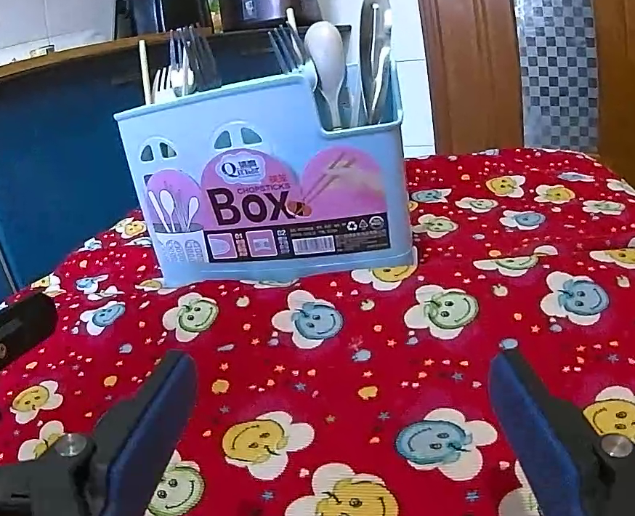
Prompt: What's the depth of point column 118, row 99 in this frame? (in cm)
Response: I'd say 70.8 cm.

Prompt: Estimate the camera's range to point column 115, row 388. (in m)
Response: About 0.223 m.

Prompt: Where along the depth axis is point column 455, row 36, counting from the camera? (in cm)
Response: The camera is 120.7 cm from point column 455, row 36.

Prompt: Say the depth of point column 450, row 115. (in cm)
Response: The depth is 133.7 cm.

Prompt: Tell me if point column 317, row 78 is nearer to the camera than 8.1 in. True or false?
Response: false

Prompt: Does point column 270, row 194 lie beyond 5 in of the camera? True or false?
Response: true

